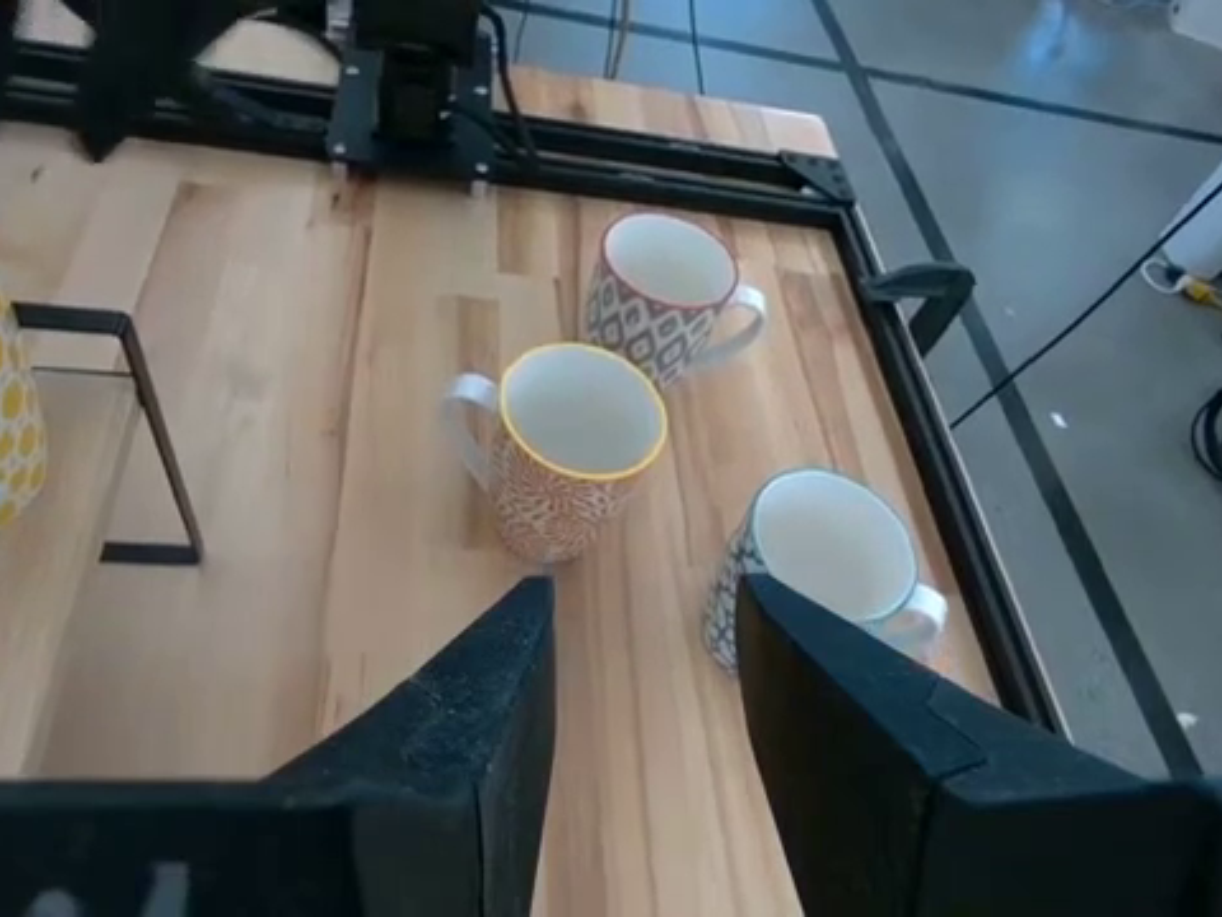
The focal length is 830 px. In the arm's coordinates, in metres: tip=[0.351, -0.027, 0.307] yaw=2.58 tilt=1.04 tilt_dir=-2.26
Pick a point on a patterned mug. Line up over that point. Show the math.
Patterned mug: at (579, 434)
Where the gripper would land: below the image
Error right in the image ≈ 0.039 m
Error up in the image ≈ 0.233 m
Image right, in the arm's axes = (cos(yaw), sin(yaw)) = (cos(2.58), sin(2.58)) = (-0.846, 0.533)
Image up, in the arm's axes = (-sin(yaw), cos(yaw)) = (-0.533, -0.846)
Move = error right · image right + error up · image up = 0.039 · (-0.846, 0.533) + 0.233 · (-0.533, -0.846) = (-0.157, -0.176) m
Goal = tip + move = (0.351, -0.027) + (-0.157, -0.176) = (0.194, -0.203) m
Distance to move = √((-0.157)² + (-0.176)²) = 0.236 m
Lined up before moving (within 0.02 m)? 0.236 ≥ 0.02, so no
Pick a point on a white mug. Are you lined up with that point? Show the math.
White mug: at (823, 536)
Where the gripper would land: below the image
Error right in the image ≈ 0.162 m
Error up in the image ≈ 0.179 m
Image right, in the arm's axes = (cos(yaw), sin(yaw)) = (cos(2.58), sin(2.58)) = (-0.846, 0.533)
Image up, in the arm's axes = (-sin(yaw), cos(yaw)) = (-0.533, -0.846)
Move = error right · image right + error up · image up = 0.162 · (-0.846, 0.533) + 0.179 · (-0.533, -0.846) = (-0.232, -0.065) m
Goal = tip + move = (0.351, -0.027) + (-0.232, -0.065) = (0.119, -0.092) m
Distance to move = √((-0.232)² + (-0.065)²) = 0.241 m
Lined up (within 0.02 m)? 0.241 ≥ 0.02, so no
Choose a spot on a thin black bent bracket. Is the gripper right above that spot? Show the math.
Thin black bent bracket: at (70, 319)
Where the gripper would land: below the image
Error right in the image ≈ -0.163 m
Error up in the image ≈ 0.165 m
Image right, in the arm's axes = (cos(yaw), sin(yaw)) = (cos(2.58), sin(2.58)) = (-0.846, 0.533)
Image up, in the arm's axes = (-sin(yaw), cos(yaw)) = (-0.533, -0.846)
Move = error right · image right + error up · image up = -0.163 · (-0.846, 0.533) + 0.165 · (-0.533, -0.846) = (0.050, -0.226) m
Goal = tip + move = (0.351, -0.027) + (0.050, -0.226) = (0.401, -0.253) m
Distance to move = √(0.050² + (-0.226)²) = 0.231 m
Lined up (within 0.02 m)? 0.231 ≥ 0.02, so no
